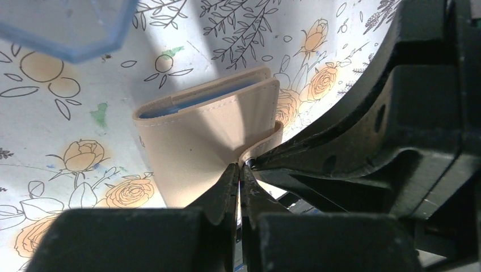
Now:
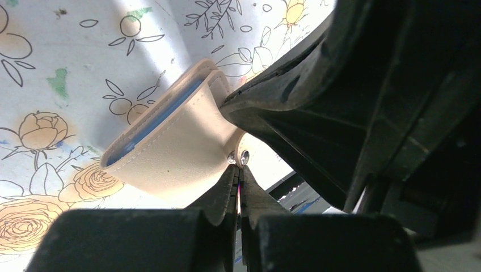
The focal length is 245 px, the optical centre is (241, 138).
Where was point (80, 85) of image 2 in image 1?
[117, 116]
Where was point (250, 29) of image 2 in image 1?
[271, 58]
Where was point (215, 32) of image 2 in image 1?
[239, 63]
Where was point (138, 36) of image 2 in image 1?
[169, 71]
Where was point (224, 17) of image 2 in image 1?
[248, 49]
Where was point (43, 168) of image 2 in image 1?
[81, 186]
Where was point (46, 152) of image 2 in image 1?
[84, 173]
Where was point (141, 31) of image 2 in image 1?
[173, 67]
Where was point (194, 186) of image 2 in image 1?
hidden
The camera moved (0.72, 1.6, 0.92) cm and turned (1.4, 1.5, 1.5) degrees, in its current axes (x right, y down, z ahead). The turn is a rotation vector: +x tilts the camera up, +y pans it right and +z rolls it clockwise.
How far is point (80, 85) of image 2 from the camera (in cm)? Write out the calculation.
Same point in image 1: (117, 116)
Lens distortion: small
With the camera's turn undone = (117, 116) rotated by (-1.4, -1.5, -1.5) degrees = (109, 125)
Shift in y = 125 − 85 = 40 px
Pixels from centre = 125 − 138 = -13 px
Depth = (focal length × move down − pixels from centre × move ahead) / shift = (245 × 1.6 − (-13) × 0.92) / 40 = (392 − (-11.96)) / 40 = 403.96 / 40 = 10.1 cm
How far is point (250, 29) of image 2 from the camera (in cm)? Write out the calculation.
Same point in image 1: (271, 58)
Lens distortion: small
With the camera's turn undone = (271, 58) rotated by (-1.4, -1.5, -1.5) degrees = (262, 64)
Shift in y = 64 − 29 = 35 px
Pixels from centre = 64 − 138 = -74 px
Depth = (focal length × move down − pixels from centre × move ahead) / shift = (245 × 1.6 − (-74) × 0.92) / 35 = (392 − (-68.08)) / 35 = 460.08 / 35 = 13.1 cm
